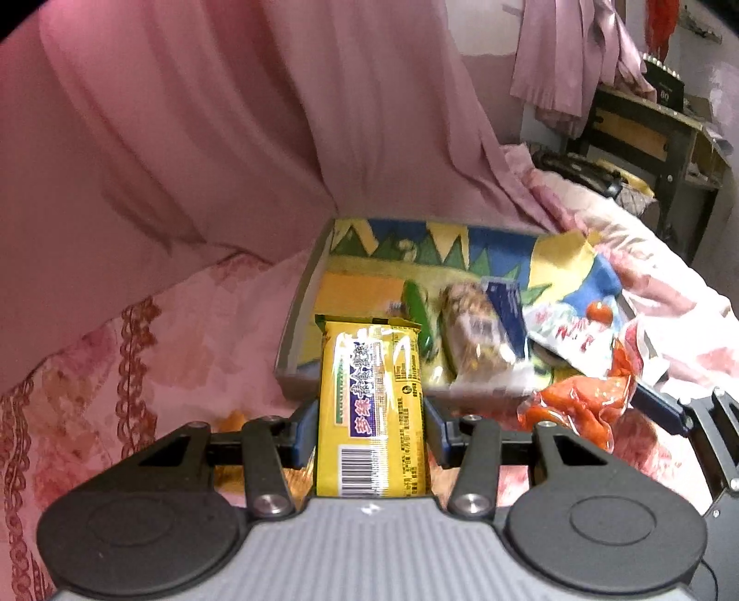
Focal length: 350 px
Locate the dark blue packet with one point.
(506, 305)

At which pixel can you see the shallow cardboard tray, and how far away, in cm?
(296, 324), 30.6 centimeters

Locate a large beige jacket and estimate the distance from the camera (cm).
No large beige jacket in view, so I can't say.

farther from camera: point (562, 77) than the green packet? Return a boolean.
true

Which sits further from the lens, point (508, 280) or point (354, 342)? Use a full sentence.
Given point (354, 342) and point (508, 280), the farther one from the lens is point (508, 280).

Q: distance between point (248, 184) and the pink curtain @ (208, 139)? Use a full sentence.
The straight-line distance between point (248, 184) and the pink curtain @ (208, 139) is 9.2 centimeters.

